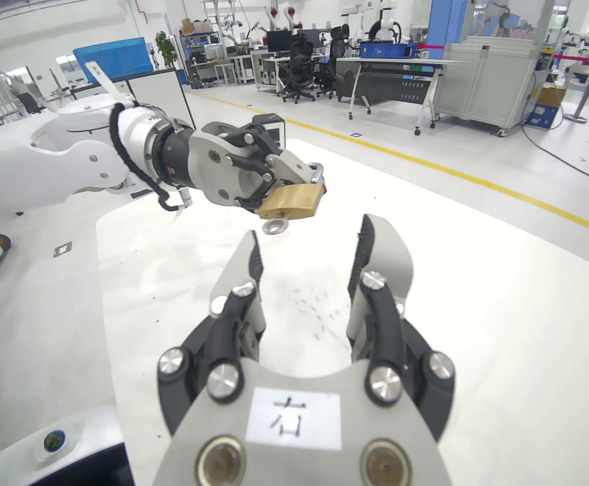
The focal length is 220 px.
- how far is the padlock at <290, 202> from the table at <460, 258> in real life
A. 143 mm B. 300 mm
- B
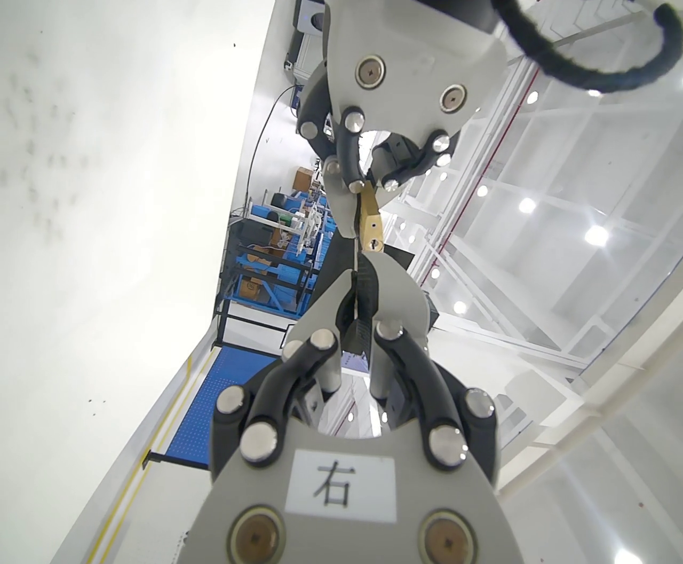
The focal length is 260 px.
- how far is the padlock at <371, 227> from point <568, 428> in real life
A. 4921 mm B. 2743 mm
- A
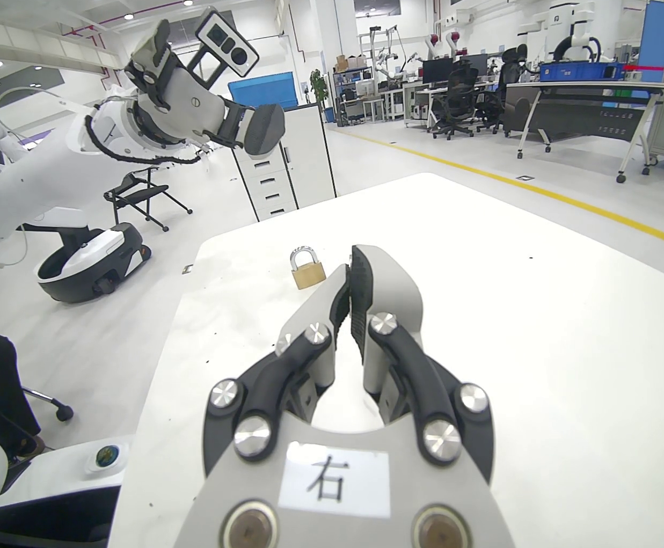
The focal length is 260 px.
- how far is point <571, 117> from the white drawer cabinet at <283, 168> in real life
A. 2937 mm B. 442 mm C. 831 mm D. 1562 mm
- A
